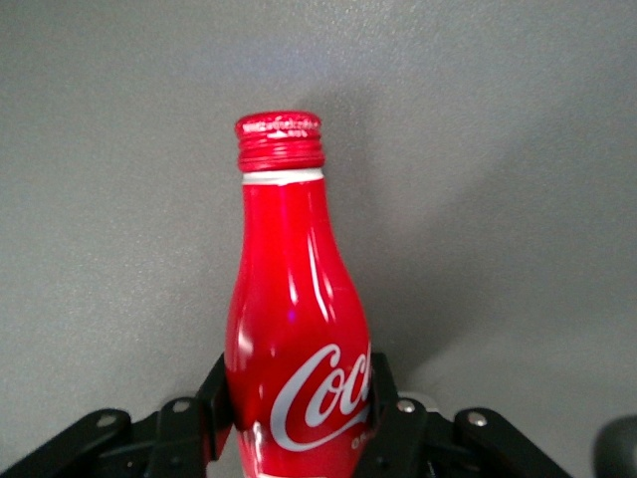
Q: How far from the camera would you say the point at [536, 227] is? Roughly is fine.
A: 0.15 m.
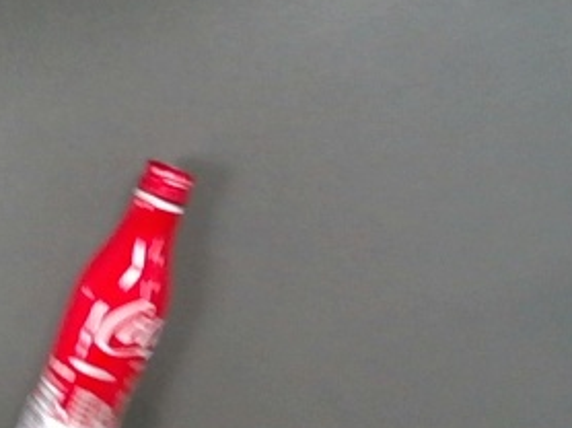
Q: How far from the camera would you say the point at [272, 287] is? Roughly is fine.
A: 0.47 m.
